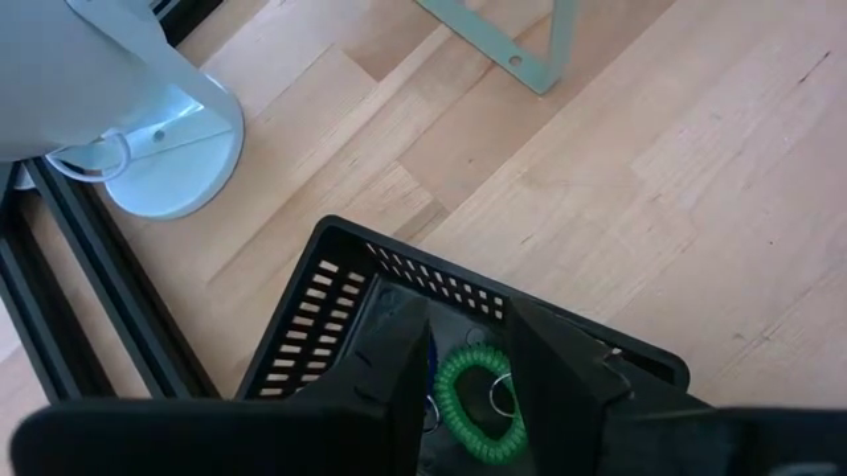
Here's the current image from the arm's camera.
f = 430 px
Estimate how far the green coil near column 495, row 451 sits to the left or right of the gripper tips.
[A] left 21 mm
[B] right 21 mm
B
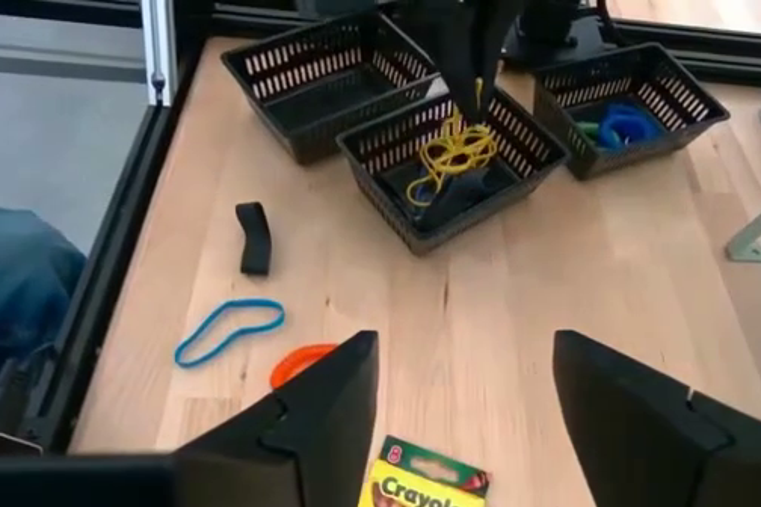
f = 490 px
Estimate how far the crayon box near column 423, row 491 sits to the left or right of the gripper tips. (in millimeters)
Left 13 mm
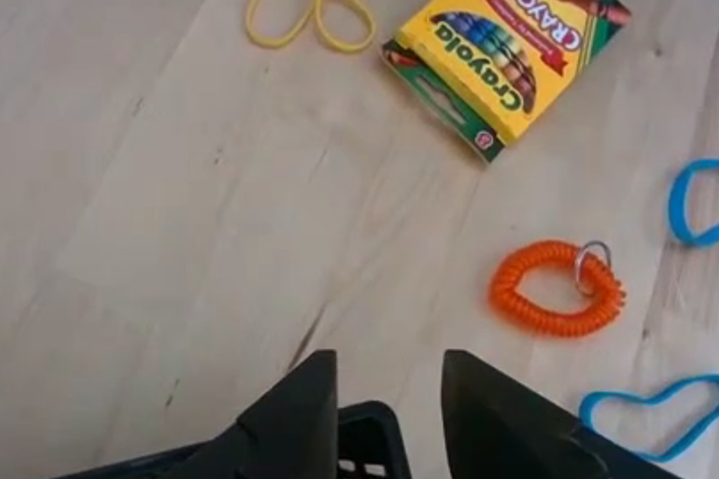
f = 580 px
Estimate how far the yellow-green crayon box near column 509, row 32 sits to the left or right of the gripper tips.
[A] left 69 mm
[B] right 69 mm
B
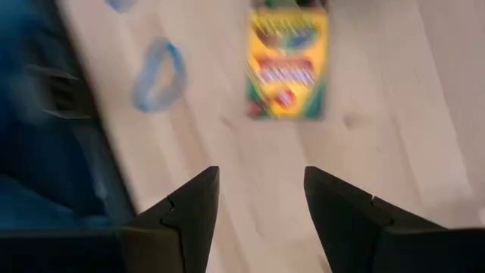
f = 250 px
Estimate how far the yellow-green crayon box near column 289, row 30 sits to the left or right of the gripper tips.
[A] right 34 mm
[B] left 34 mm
A
